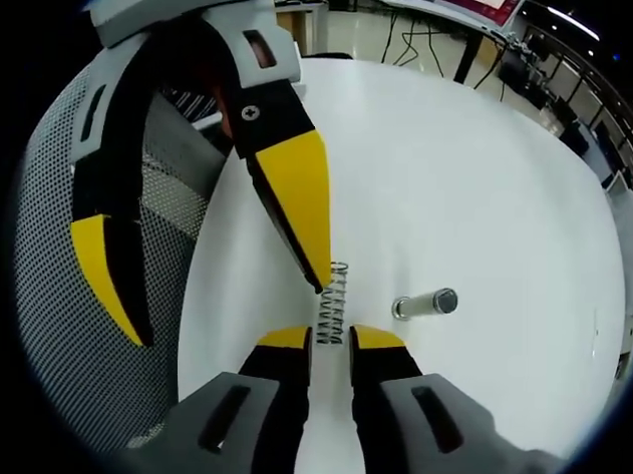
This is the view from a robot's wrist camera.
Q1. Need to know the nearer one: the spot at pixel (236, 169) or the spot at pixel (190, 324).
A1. spot at pixel (190, 324)

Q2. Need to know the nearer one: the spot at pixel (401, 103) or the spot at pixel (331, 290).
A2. spot at pixel (331, 290)

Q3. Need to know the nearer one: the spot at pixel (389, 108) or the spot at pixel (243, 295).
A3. spot at pixel (243, 295)

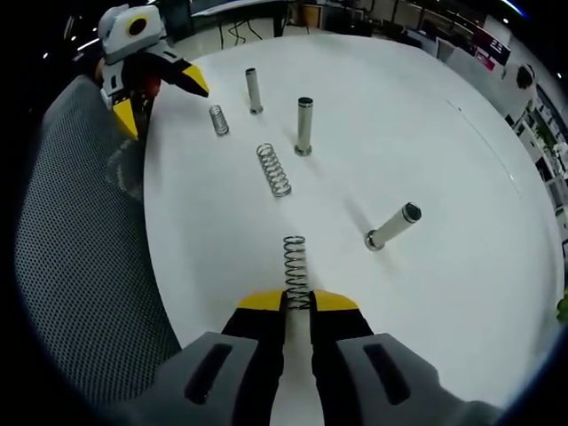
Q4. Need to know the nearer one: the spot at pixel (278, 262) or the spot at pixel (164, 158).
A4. spot at pixel (278, 262)

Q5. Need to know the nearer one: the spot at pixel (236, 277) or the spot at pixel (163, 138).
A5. spot at pixel (236, 277)

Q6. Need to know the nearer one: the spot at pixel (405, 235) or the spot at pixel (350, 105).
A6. spot at pixel (405, 235)

